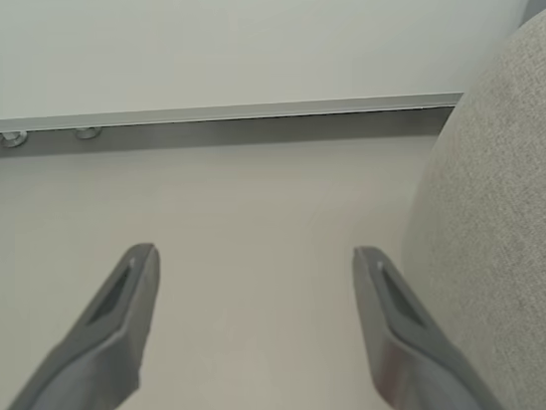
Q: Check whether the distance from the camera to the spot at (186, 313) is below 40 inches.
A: Yes.
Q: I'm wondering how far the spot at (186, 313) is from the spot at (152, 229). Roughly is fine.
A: Approximately 5 inches.
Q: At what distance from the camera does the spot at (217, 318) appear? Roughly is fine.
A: Approximately 19 inches.
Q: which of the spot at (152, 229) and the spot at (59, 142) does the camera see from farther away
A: The spot at (59, 142).
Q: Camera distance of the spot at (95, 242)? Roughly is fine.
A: Approximately 22 inches.
